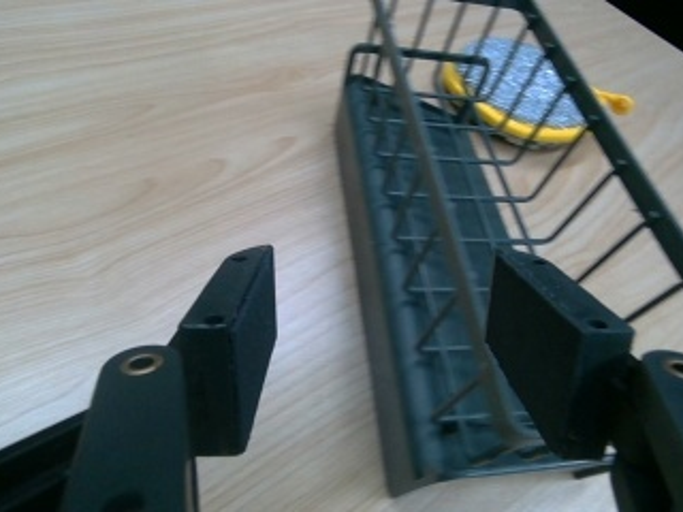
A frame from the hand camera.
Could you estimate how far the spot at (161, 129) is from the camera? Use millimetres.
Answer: Roughly 284 millimetres from the viewpoint.
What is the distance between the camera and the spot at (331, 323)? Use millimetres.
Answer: Close to 233 millimetres.
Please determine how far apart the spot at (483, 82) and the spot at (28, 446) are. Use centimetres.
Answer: About 33.2 centimetres.
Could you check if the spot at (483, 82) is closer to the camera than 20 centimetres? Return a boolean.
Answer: False
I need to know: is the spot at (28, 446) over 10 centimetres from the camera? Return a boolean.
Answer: False
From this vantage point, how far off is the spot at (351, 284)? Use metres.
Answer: 0.248 metres or so.
